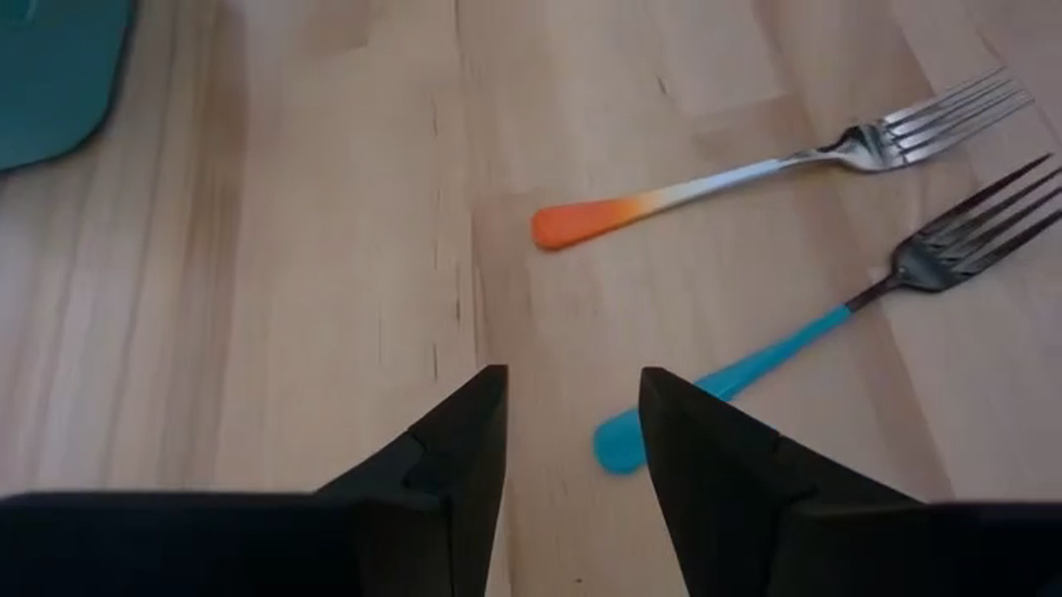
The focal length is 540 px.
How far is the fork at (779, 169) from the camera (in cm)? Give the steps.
True span ≈ 18.9 cm
Opposite edges: (537, 244), (1028, 94)
Apparent span = √((1028 − 537)² + (244 − 94)²) = 513 px
Distance = focal length × true span / apparent span = 540 × 18.9 / 513 = 19.9 cm
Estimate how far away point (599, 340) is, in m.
0.20
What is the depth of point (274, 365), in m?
0.22
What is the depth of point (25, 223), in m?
0.27
